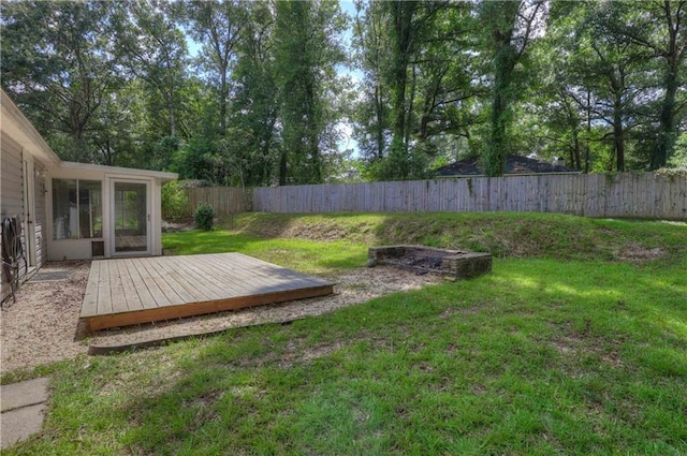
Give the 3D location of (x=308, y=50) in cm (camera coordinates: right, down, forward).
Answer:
(-190, -966, 1945)

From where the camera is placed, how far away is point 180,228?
1566 centimetres

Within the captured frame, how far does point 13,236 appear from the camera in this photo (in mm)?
4715

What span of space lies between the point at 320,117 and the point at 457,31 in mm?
8193

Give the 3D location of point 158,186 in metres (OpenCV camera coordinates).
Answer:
(-4.50, -1.02, 8.66)

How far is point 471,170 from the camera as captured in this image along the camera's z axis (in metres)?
18.7

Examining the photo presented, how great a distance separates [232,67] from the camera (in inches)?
938

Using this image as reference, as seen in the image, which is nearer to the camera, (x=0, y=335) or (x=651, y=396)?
(x=651, y=396)

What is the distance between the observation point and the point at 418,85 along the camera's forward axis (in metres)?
20.2

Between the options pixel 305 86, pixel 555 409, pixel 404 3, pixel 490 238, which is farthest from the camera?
pixel 305 86

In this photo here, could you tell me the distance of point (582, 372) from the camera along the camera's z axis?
2455mm

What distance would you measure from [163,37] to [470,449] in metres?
27.2

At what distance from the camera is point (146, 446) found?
5.96 ft

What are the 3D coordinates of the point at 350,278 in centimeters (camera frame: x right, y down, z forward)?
(11, 81, 573)

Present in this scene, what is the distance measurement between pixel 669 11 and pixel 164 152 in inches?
993

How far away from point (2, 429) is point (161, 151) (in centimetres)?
2274

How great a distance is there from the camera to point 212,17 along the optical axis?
2266 cm

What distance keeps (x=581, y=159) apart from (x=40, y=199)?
30.6 m

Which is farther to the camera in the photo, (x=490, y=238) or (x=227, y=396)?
(x=490, y=238)

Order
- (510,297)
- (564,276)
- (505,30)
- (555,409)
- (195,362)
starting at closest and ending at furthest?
(555,409), (195,362), (510,297), (564,276), (505,30)

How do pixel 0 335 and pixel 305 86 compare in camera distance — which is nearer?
pixel 0 335

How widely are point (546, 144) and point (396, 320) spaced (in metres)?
25.4

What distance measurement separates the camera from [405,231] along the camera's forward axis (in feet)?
29.9
